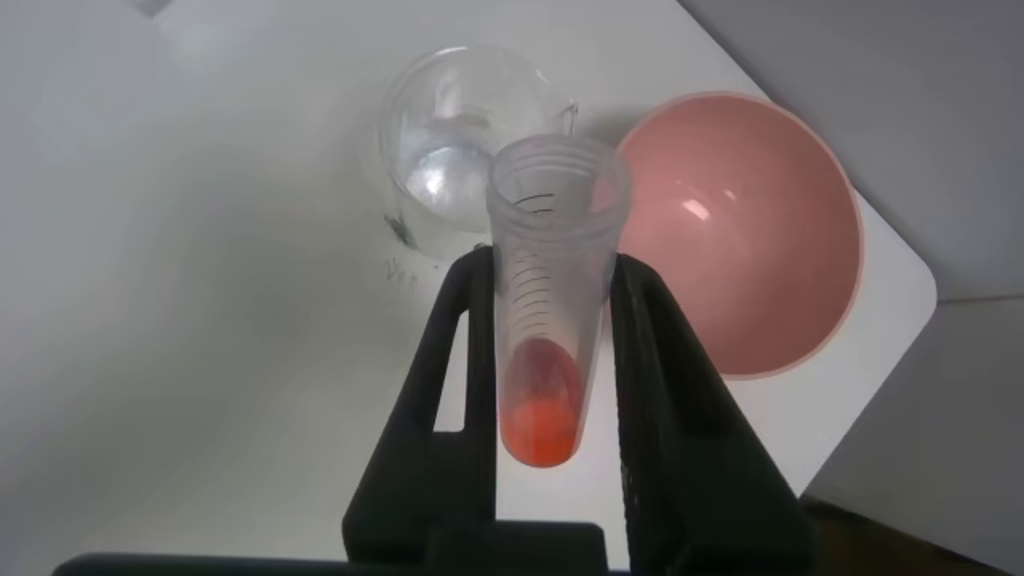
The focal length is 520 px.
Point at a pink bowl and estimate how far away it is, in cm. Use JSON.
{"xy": [744, 218], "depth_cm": 31.7}
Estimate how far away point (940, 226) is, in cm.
34.0
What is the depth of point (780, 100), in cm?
35.4
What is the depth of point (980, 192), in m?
0.30
